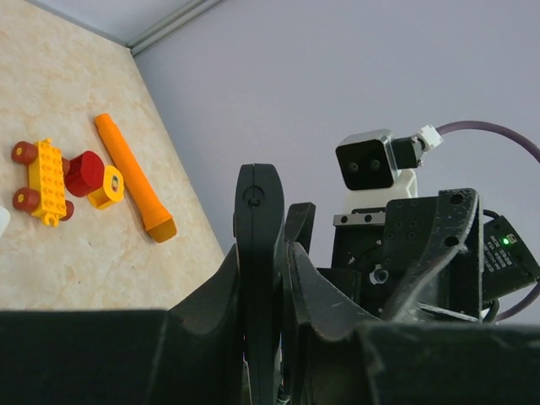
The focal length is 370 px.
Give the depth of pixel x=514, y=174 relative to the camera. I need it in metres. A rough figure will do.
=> 0.75 m
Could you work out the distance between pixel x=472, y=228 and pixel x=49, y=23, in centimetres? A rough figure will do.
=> 70 cm
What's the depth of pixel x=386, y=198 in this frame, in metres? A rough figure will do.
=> 0.29 m
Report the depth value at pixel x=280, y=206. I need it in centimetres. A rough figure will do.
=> 10 cm
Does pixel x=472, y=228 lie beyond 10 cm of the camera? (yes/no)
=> yes
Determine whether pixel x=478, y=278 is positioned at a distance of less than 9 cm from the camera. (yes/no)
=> no
